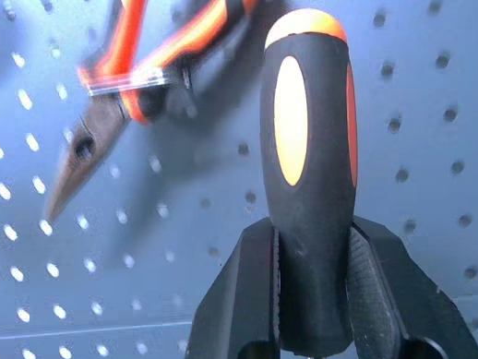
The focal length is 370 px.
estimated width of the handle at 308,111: 0.02 m
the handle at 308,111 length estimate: 0.08 m
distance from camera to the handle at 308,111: 0.08 m
